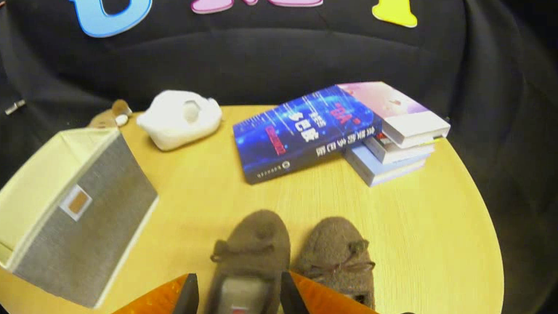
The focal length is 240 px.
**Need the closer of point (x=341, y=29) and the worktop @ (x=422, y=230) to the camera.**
worktop @ (x=422, y=230)

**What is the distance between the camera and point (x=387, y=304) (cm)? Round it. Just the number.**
23

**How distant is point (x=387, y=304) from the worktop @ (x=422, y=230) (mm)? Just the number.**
153

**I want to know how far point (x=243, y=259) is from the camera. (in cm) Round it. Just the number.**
23

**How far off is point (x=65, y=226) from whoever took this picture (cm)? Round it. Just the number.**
18

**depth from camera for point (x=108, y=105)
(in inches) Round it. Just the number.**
29

